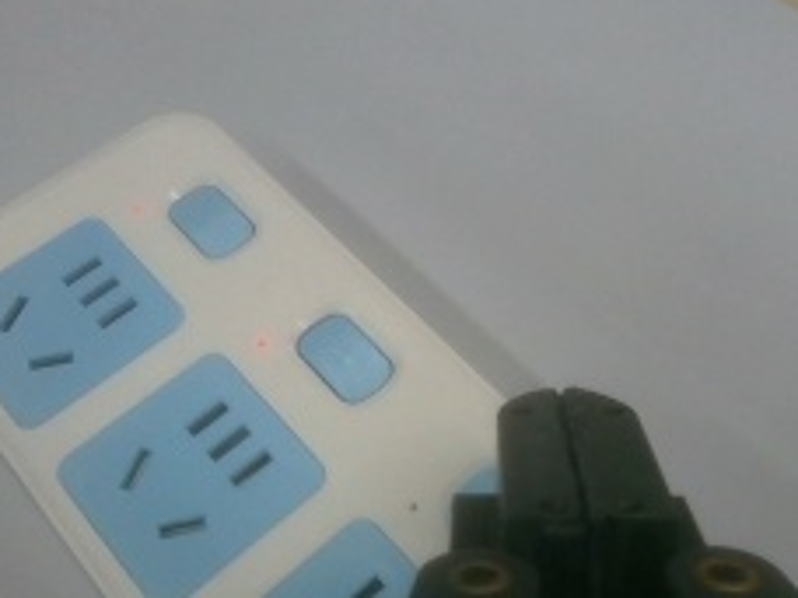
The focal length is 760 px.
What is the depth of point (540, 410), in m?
0.113
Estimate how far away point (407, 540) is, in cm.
12.4
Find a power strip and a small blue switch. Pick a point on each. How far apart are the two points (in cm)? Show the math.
Power strip: pixel (232, 414), depth ≈ 13.3 cm
Small blue switch: pixel (208, 218), depth ≈ 15.1 cm
Difference across the image ≈ 4.0 cm
Depth difference = 15.1 - 13.3 = 1.8 cm
Distance = √(difference across the image² + depth difference²) = √(4.0² + 1.8²) = 4.4 cm
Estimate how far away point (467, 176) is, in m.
0.193
